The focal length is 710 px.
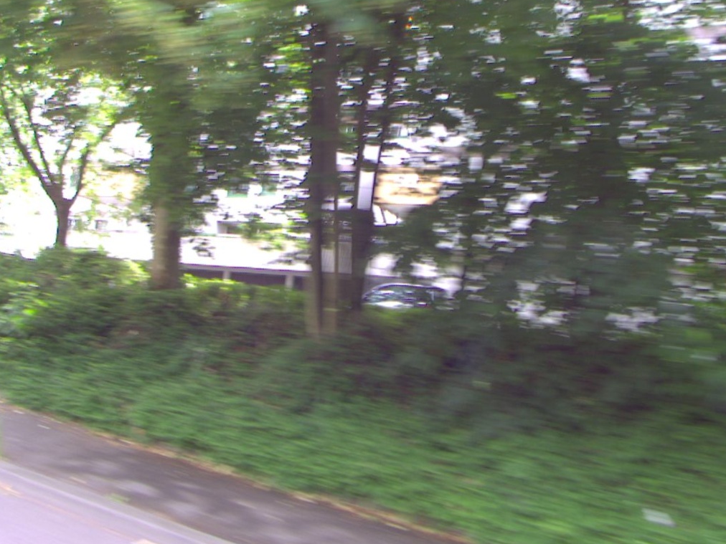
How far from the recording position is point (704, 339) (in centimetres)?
582

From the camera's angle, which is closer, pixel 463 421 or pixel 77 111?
pixel 463 421

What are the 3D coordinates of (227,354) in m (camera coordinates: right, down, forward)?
(-1.68, 0.98, 8.62)

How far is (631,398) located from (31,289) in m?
7.55

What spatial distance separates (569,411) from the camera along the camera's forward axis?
641 centimetres

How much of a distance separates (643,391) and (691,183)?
2.88 m

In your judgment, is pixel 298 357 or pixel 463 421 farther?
pixel 298 357

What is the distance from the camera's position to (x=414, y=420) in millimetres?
6735

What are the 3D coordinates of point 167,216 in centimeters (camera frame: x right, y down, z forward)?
(-303, -83, 1084)

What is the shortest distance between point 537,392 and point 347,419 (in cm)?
182

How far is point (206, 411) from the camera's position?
6.82 meters

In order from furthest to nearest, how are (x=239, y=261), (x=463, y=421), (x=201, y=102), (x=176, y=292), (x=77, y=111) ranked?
(x=239, y=261) → (x=176, y=292) → (x=77, y=111) → (x=463, y=421) → (x=201, y=102)

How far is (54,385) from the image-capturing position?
7.84 m

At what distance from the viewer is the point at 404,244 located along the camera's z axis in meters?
6.90

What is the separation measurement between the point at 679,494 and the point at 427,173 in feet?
12.9

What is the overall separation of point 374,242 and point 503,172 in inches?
65.9

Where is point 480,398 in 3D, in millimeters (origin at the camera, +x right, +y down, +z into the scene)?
(1043, 1090, 6352)

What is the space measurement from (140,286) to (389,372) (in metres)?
5.44

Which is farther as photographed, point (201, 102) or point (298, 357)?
point (298, 357)

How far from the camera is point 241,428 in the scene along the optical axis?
6.45 m

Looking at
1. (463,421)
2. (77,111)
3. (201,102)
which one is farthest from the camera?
(77,111)

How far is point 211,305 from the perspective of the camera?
1119cm

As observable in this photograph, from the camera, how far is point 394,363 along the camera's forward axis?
690 cm
